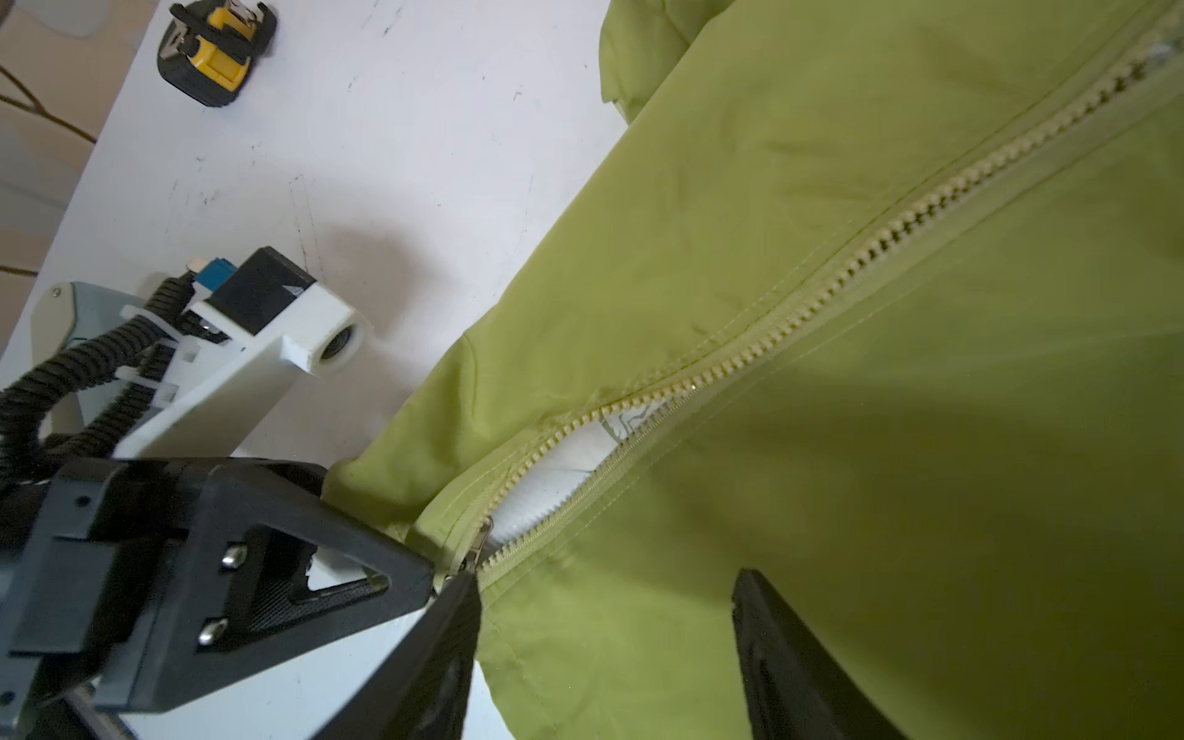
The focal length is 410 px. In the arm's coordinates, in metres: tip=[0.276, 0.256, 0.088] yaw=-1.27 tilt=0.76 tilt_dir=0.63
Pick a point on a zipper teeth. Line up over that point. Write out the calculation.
Zipper teeth: pixel (927, 211)
Going straight down, the gripper lands at: (656, 544)
Error right in the image ≈ 0.091 m
Error up in the image ≈ 0.095 m
Image right, in the arm's axes = (cos(yaw), sin(yaw)) = (cos(-1.27), sin(-1.27)) = (0.296, -0.955)
Image up, in the arm's axes = (-sin(yaw), cos(yaw)) = (0.955, 0.296)
Move = error right × image right + error up × image up = 0.091 × (0.296, -0.955) + 0.095 × (0.955, 0.296) = (0.118, -0.059) m
Target = tip + move = (0.276, 0.256) + (0.118, -0.059) = (0.394, 0.197) m
Length of the move = √(0.118² + (-0.059)²) = 0.132 m
Lined up already (within 0.02 m)? 0.132 ≥ 0.02, so no
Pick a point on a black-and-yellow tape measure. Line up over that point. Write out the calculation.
Black-and-yellow tape measure: pixel (219, 34)
Going straight down, the gripper lands at: (656, 544)
Error right in the image ≈ -0.301 m
Error up in the image ≈ 0.311 m
Image right, in the arm's axes = (cos(yaw), sin(yaw)) = (cos(-1.27), sin(-1.27)) = (0.296, -0.955)
Image up, in the arm's axes = (-sin(yaw), cos(yaw)) = (0.955, 0.296)
Move = error right × image right + error up × image up = -0.301 × (0.296, -0.955) + 0.311 × (0.955, 0.296) = (0.208, 0.380) m
Target = tip + move = (0.276, 0.256) + (0.208, 0.380) = (0.484, 0.636) m
Length of the move = √(0.208² + 0.380²) = 0.433 m
Lined up already (within 0.02 m)? 0.433 ≥ 0.02, so no
